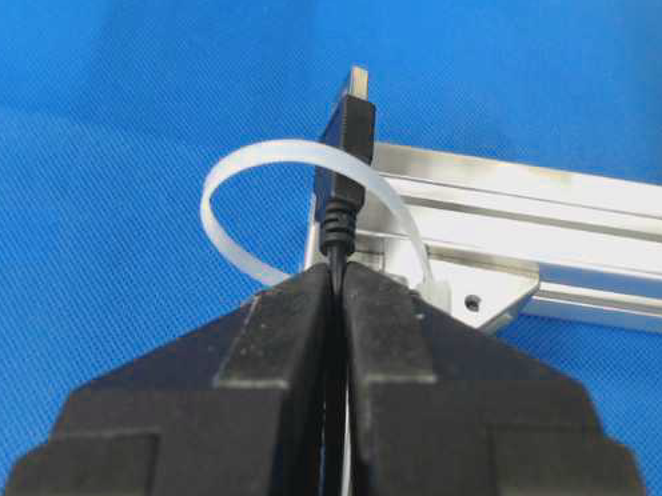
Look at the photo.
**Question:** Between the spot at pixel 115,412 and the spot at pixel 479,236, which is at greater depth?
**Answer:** The spot at pixel 479,236 sits farther back.

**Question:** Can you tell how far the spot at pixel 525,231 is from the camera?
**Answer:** Approximately 21.5 cm.

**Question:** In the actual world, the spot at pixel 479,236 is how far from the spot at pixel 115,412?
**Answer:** It's about 14.1 cm.

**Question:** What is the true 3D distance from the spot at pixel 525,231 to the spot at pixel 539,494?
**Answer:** Just about 14.3 cm.

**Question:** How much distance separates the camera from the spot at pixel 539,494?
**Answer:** Roughly 7.7 cm from the viewpoint.

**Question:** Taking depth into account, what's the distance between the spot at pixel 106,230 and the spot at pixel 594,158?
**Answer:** Just about 15.0 cm.

